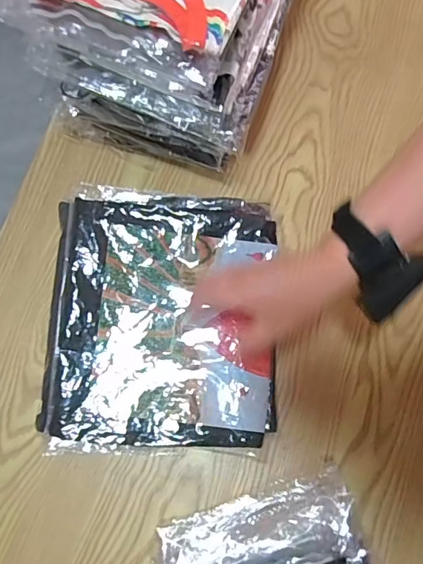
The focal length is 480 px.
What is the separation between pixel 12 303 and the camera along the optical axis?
579 millimetres

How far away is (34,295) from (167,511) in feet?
0.957

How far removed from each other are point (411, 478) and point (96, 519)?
0.348 m

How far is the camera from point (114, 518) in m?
0.513

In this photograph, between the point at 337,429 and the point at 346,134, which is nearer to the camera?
the point at 337,429

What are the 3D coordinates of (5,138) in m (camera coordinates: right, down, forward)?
(-0.622, -0.432, 1.487)

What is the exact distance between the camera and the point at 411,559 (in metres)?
0.495

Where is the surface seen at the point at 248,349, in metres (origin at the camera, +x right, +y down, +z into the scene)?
(0.040, 0.074, 0.521)

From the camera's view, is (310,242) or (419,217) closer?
(419,217)

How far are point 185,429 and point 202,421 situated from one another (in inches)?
0.75

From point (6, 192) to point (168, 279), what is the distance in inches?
43.37

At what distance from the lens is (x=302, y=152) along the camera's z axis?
0.623 meters

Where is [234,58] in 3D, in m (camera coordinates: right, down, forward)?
(0.023, -0.215, 0.474)

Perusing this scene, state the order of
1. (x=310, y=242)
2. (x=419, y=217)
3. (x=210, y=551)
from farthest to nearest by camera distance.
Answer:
(x=310, y=242) > (x=210, y=551) > (x=419, y=217)

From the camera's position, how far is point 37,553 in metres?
0.502

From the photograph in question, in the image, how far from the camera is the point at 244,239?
21.48 inches

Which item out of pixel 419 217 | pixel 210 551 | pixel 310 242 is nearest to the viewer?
pixel 419 217

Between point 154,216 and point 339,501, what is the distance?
0.353 meters

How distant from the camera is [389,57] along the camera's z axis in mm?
656

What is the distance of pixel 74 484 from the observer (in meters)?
0.523

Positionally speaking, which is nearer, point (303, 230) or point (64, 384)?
point (64, 384)

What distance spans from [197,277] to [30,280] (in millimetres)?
206

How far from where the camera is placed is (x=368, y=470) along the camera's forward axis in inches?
20.48
